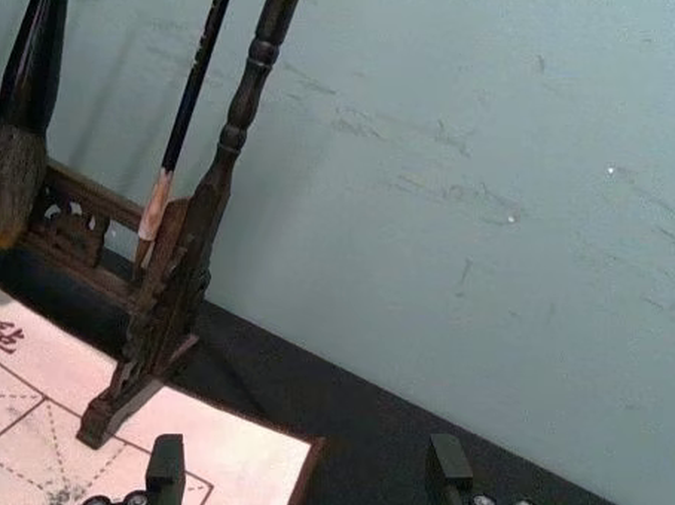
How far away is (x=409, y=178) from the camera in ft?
1.28

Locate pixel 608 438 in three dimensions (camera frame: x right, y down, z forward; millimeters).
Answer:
(186, 129, 418)

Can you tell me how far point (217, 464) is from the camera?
30.3 centimetres

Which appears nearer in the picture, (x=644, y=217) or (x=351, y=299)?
(x=644, y=217)

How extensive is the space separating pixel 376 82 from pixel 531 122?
0.317 feet

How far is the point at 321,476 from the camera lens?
12.88 inches

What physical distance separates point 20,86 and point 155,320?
0.13 m

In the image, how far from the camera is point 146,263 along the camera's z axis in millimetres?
294

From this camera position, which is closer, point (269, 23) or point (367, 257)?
point (269, 23)

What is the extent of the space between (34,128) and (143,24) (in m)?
0.16

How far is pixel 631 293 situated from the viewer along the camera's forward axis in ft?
1.27

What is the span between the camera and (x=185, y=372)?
1.175 ft

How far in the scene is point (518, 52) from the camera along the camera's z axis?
358mm

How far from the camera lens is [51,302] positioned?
359 millimetres

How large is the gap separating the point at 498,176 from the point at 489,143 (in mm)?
21

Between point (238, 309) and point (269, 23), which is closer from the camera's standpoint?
point (269, 23)

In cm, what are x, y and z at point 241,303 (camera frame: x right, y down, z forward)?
(-7.3, 3.9, 43.7)

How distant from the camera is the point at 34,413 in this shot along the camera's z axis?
0.28m

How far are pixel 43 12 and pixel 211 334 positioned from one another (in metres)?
0.23

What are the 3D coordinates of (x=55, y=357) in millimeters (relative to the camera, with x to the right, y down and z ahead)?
(-162, 61, 322)

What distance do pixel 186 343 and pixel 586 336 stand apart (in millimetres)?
260

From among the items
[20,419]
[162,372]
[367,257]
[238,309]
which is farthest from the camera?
[238,309]

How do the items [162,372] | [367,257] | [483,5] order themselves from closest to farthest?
1. [162,372]
2. [483,5]
3. [367,257]
